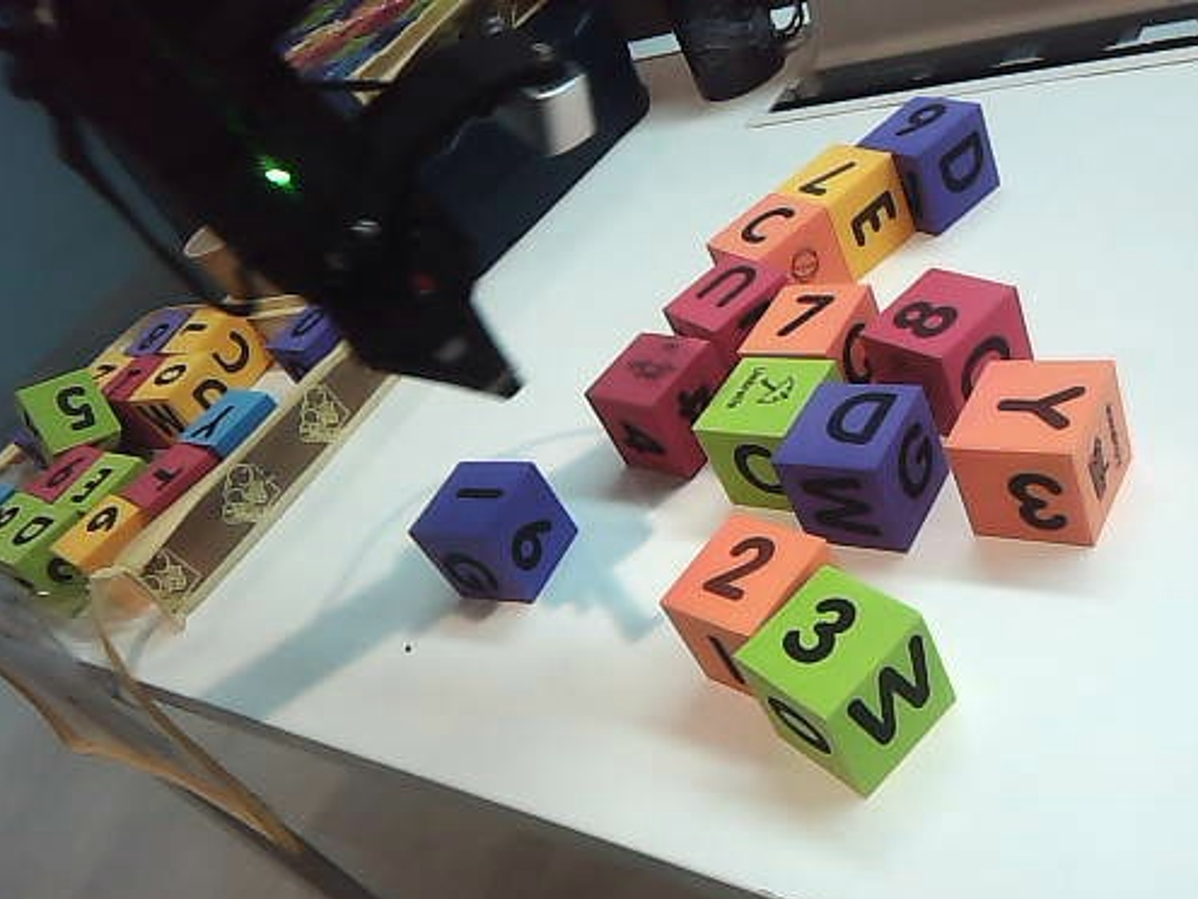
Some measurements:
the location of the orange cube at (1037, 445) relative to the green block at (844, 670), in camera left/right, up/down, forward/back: 7.5 cm right, 8.0 cm up and 3.4 cm forward
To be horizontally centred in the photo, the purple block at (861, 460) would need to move left.
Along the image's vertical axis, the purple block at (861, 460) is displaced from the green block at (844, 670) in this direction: up.
